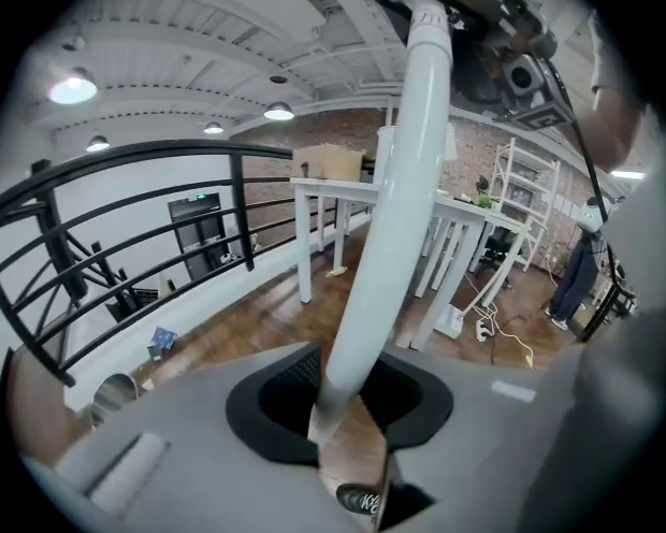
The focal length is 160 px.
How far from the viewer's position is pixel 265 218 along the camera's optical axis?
5.039 meters

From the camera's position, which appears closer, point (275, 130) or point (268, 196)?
point (275, 130)

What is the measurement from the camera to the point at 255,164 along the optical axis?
4321 millimetres

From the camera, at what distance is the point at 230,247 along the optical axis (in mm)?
6058

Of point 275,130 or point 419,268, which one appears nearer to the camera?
point 419,268

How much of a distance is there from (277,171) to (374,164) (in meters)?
4.411

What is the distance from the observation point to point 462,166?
2252 mm

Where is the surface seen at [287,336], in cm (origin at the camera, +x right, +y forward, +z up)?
(-25.0, 82.9, -38.7)

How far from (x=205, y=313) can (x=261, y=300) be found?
375 mm

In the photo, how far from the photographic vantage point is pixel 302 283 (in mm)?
1000

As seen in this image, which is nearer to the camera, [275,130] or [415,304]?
[415,304]

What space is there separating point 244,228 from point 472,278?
2295 mm

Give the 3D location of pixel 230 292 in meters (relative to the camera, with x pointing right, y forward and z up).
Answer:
(-0.694, 0.980, -0.180)

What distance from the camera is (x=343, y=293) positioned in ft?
3.912

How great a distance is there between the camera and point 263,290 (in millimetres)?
1152

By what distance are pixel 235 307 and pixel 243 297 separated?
0.367 feet

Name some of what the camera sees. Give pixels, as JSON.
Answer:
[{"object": "white shaft", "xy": [402, 207]}]

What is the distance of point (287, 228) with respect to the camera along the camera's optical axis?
4.834m
